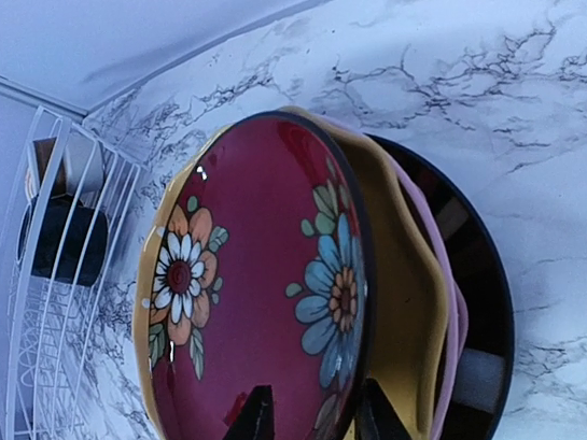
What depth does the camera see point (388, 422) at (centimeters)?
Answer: 7.2cm
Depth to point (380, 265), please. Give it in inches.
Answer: 4.5in
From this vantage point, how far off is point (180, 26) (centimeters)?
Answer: 37.0cm
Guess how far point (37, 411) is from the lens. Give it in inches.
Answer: 23.1in
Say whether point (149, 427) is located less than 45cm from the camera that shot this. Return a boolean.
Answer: true
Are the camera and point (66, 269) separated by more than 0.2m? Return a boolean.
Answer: true
